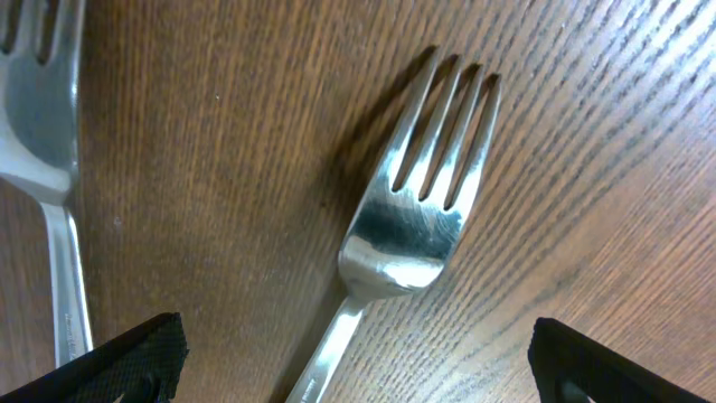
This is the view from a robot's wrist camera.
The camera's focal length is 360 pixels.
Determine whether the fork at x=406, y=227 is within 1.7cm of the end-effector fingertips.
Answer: no
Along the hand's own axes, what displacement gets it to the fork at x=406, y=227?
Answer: 1.3cm to the right, 2.8cm up, 0.7cm forward
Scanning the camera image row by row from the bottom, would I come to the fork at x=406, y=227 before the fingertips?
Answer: no
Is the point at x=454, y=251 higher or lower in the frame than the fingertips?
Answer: higher
